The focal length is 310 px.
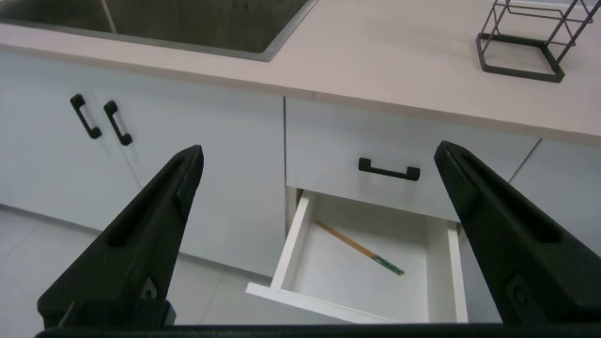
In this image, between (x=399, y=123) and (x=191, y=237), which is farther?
(x=191, y=237)

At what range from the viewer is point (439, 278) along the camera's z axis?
62.2 centimetres

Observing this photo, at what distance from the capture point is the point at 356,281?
0.68 m

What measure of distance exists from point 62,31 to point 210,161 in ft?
1.28

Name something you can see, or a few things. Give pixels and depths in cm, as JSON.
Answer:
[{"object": "open drawer", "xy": [286, 253], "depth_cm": 56.6}]

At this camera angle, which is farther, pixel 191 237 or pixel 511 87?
pixel 191 237

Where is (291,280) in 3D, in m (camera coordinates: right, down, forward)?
(-0.022, 0.220, 0.636)

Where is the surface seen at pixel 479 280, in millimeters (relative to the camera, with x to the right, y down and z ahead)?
(399, 236, 680)

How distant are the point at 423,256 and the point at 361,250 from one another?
0.481 ft

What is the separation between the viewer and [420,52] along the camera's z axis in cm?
57.2

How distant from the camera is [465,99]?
445 mm

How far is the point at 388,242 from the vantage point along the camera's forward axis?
74.0 cm

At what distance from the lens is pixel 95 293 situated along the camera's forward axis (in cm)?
6.5

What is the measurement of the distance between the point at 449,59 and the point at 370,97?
0.733ft

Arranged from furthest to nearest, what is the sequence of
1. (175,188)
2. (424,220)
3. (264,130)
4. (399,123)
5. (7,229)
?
1. (7,229)
2. (424,220)
3. (264,130)
4. (399,123)
5. (175,188)

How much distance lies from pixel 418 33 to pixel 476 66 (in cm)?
17.0

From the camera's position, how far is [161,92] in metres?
0.54

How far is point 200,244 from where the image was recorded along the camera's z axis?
0.88m
